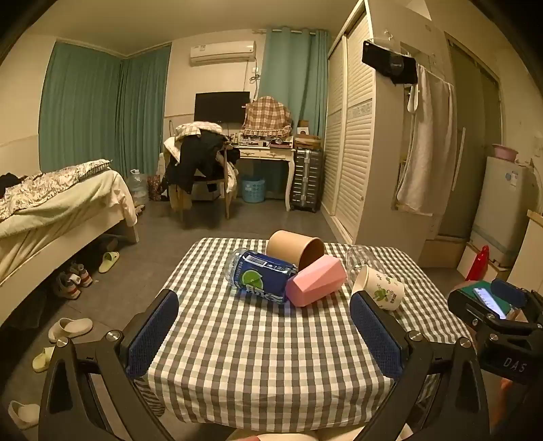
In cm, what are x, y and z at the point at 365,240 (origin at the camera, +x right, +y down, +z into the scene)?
(66.1, 5.1, 124.3)

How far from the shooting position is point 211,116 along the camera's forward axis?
2369mm

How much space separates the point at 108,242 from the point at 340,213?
200.9 centimetres

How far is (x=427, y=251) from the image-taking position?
125.5cm

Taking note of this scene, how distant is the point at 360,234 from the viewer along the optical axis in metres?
1.23

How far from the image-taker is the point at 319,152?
212.8 cm

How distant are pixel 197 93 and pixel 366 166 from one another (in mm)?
2415

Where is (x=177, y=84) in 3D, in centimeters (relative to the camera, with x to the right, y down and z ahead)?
(-124.1, -212.0, 226.0)

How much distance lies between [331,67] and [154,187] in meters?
2.74

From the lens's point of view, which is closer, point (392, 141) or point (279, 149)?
point (392, 141)

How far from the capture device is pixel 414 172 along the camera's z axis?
3.303 ft

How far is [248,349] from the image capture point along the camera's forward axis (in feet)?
0.80

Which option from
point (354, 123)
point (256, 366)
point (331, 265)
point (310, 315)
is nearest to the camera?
point (256, 366)

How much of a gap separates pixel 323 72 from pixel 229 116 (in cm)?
135.9

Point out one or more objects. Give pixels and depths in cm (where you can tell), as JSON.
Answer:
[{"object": "brown paper cup", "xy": [294, 249], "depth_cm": 36.2}, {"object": "wardrobe", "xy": [353, 136], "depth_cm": 146.7}, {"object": "bed", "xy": [51, 210]}, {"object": "checked table", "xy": [258, 356], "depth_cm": 23.5}, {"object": "clear glass", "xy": [360, 260]}, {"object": "pink faceted cup", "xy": [317, 280], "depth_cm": 31.4}]

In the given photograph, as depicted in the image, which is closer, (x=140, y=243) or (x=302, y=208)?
(x=140, y=243)

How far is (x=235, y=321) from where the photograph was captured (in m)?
0.29

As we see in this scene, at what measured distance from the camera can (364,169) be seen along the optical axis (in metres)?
1.25
